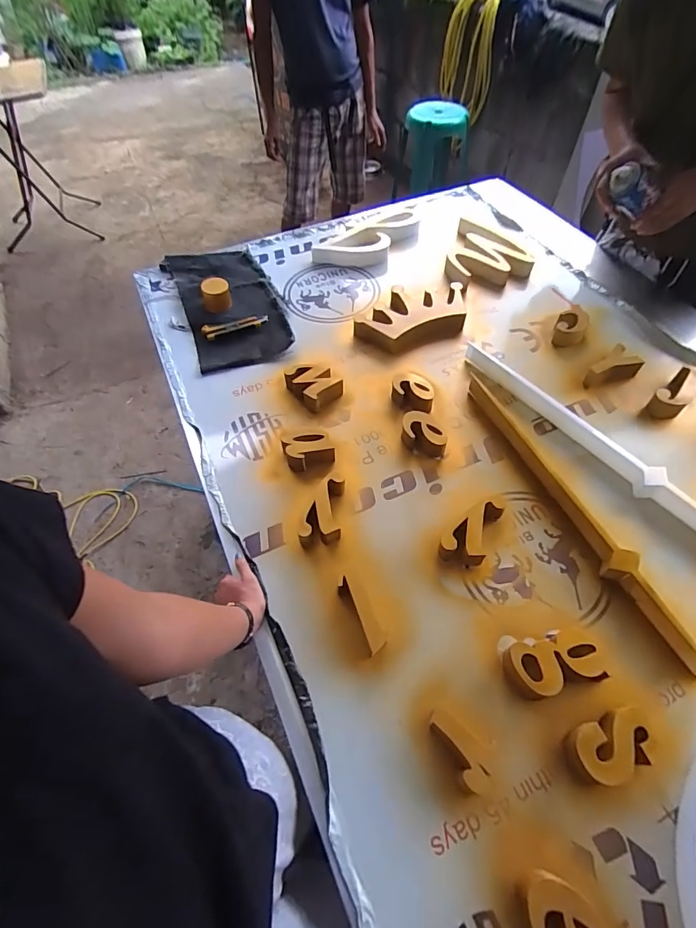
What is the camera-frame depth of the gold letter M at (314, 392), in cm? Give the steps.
Opposite edges: (286, 387), (343, 387)
Actual size across the view ≈ 11.8 cm
Apparent size = 343 − 286 = 57 px
Focal length ≈ 440 px
Distance from the camera = focal length × actual size ÷ apparent size = 440 × 11.8 ÷ 57 = 91.1 cm
